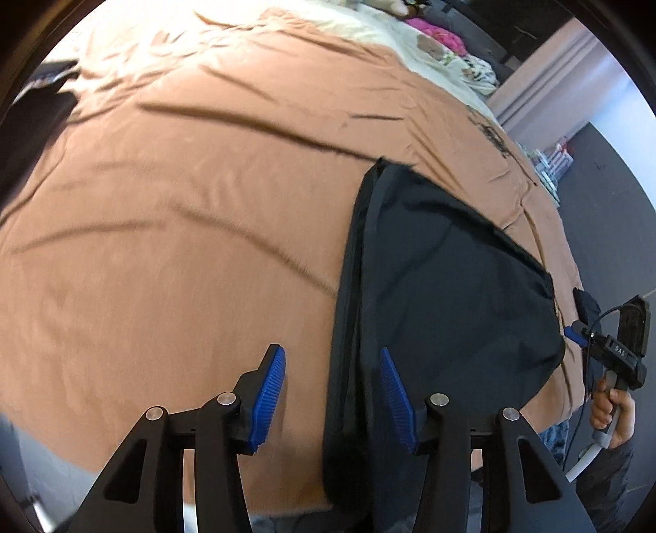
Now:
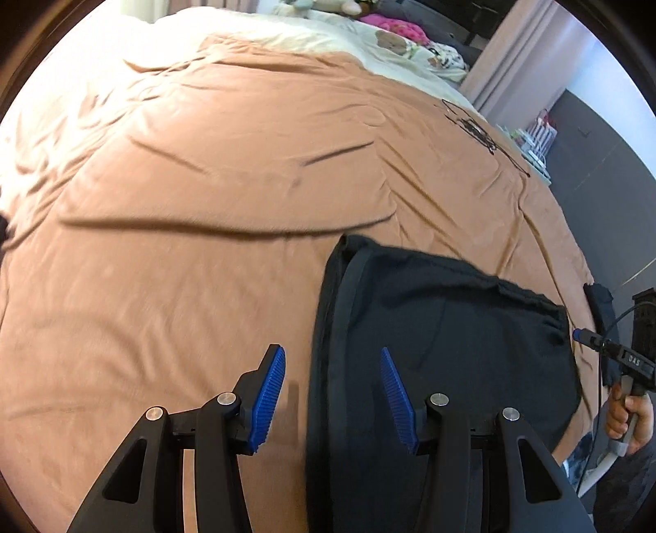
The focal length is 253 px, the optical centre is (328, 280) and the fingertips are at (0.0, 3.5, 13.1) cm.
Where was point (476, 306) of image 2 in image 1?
[475, 237]
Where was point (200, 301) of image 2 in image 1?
[269, 172]
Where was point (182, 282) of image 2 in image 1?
[254, 157]
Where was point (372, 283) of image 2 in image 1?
[400, 188]
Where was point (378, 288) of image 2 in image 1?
[403, 193]
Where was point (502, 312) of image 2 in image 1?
[496, 251]
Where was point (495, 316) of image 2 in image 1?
[491, 253]
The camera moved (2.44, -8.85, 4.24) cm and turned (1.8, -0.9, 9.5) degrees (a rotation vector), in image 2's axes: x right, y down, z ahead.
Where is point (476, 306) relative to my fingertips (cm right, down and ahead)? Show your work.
Match in image 1: (475, 237)
Lens distortion: too large to triangulate
Estimated depth ≈ 19.0 cm
Right of the camera ≈ 12.8 cm
Down from the camera ≈ 2.3 cm
From the fingertips = (right, down, depth) − fingertips = (12.8, 2.3, 19.0) − (0.0, 3.5, 13.1) = (12.8, -1.2, 5.9) cm
Between the fingers? no
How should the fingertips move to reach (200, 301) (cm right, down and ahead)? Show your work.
Match in image 1: (269, 172)
Lens distortion: too large to triangulate
Estimated depth ≈ 15.1 cm
Right of the camera ≈ -8.4 cm
Down from the camera ≈ 1.3 cm
From the fingertips = (right, down, depth) − fingertips = (-8.4, 1.3, 15.1) − (0.0, 3.5, 13.1) = (-8.4, -2.2, 2.0) cm
Between the fingers? no
